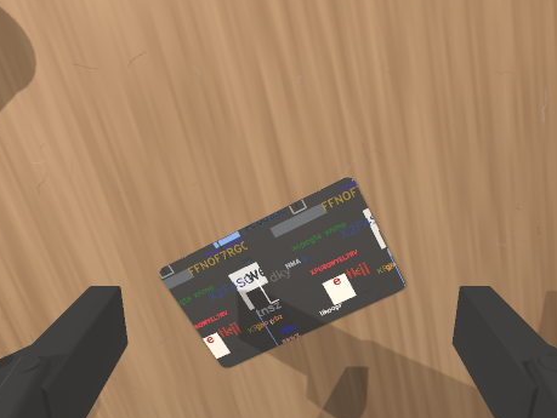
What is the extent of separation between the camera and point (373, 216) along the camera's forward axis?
162mm

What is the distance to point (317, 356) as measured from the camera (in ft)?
0.607

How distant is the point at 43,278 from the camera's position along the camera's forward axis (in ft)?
0.567

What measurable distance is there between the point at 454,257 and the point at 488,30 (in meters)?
0.086

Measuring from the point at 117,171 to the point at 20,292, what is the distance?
68mm

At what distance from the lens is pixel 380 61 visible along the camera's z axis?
0.141 meters

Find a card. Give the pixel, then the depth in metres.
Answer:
[285, 274], 0.170 metres

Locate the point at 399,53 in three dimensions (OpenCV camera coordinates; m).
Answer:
(0.042, -0.054, 0.140)

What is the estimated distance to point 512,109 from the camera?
0.146 metres

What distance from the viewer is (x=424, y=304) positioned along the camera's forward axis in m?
0.175

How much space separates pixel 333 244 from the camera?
165mm

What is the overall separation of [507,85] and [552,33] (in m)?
0.022

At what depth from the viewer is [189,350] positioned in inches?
7.26

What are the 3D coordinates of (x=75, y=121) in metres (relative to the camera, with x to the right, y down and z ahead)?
(-0.072, -0.031, 0.150)
